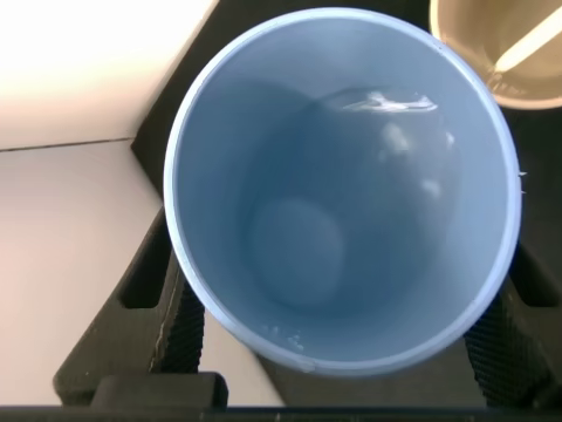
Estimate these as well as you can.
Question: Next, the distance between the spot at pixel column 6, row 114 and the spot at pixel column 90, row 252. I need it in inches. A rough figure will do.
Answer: 6 in.

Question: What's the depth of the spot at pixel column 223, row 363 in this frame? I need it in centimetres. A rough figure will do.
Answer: 40 cm.

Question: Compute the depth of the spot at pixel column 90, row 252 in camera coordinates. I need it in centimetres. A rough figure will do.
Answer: 39 cm.

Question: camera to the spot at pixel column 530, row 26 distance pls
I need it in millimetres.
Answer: 208 mm.

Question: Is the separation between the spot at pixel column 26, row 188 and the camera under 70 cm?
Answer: Yes.

